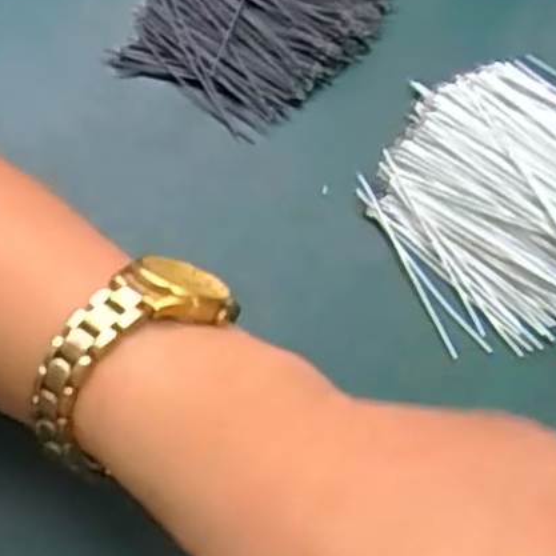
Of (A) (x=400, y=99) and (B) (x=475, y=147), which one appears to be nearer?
(B) (x=475, y=147)

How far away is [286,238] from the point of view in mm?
326

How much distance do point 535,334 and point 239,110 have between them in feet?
0.498

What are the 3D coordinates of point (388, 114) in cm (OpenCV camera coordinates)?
(4.5, -6.6, 34.8)

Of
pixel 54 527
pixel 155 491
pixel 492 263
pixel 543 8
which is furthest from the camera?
pixel 543 8

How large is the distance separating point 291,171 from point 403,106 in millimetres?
55

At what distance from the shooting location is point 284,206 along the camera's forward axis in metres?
0.332

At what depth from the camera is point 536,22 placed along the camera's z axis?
38.8 cm

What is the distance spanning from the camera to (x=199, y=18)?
0.374 metres

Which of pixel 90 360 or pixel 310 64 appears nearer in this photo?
pixel 90 360

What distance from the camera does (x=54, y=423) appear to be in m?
0.209

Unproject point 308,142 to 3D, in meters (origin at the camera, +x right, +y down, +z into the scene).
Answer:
(0.012, -0.054, 0.345)

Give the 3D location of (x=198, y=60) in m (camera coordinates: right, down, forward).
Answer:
(-0.033, -0.091, 0.366)

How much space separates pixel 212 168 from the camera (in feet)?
1.132

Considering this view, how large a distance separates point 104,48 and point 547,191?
0.200m

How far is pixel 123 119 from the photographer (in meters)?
0.365

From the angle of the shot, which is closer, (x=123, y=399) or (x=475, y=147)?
(x=123, y=399)

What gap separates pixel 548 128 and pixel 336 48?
9.5cm

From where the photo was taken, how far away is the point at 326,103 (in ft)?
1.171

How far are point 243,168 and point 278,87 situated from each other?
40 mm

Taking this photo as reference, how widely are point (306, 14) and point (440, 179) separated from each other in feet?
0.333

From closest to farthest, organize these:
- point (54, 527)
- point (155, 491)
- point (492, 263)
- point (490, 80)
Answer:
1. point (155, 491)
2. point (54, 527)
3. point (492, 263)
4. point (490, 80)

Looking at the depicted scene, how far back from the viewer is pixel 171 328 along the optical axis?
8.27 inches
